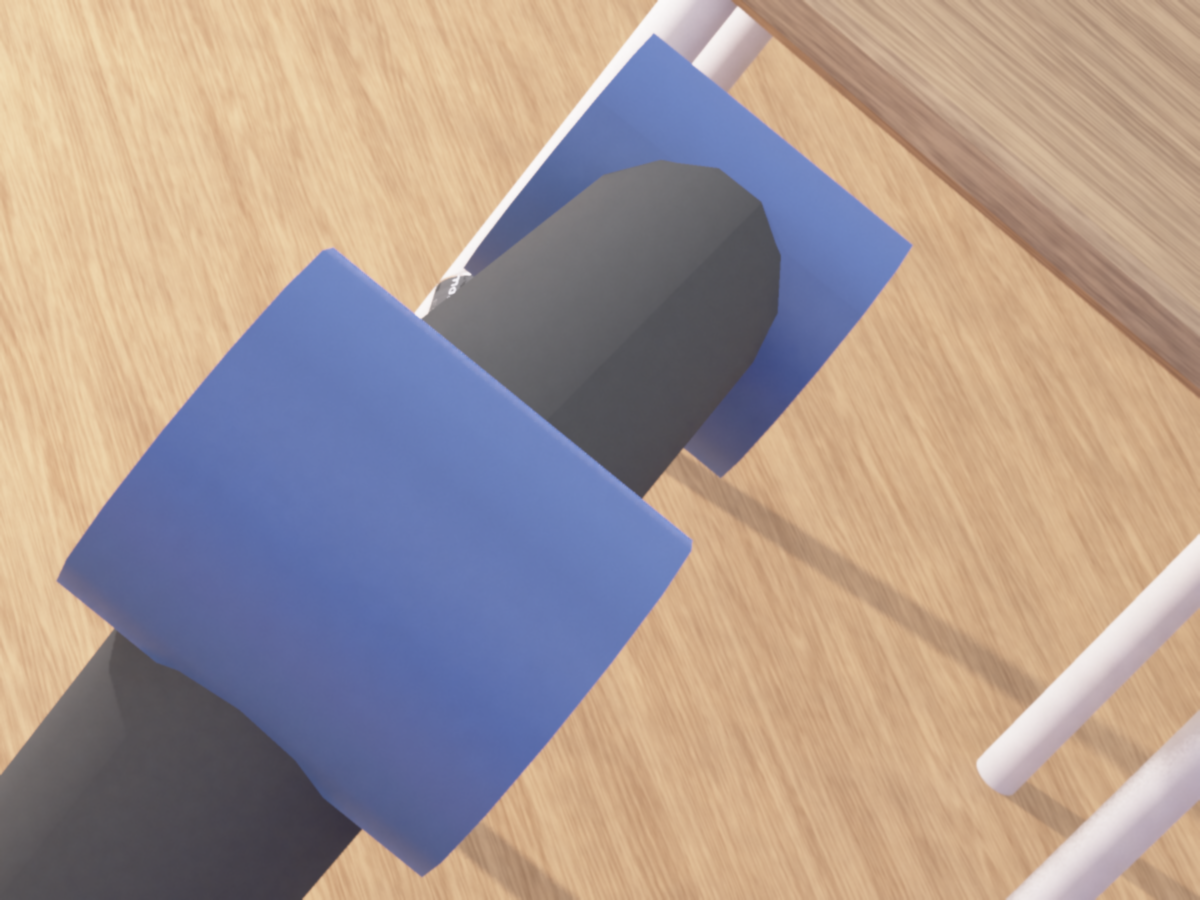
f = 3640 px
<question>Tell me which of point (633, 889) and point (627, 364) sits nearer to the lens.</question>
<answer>point (627, 364)</answer>
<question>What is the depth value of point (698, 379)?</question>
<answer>94.9 centimetres</answer>
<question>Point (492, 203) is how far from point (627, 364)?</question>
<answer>132.8 centimetres</answer>
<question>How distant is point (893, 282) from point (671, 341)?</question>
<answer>153.4 centimetres</answer>
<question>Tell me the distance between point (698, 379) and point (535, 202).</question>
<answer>13.6 centimetres</answer>
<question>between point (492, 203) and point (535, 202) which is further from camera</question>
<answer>point (492, 203)</answer>
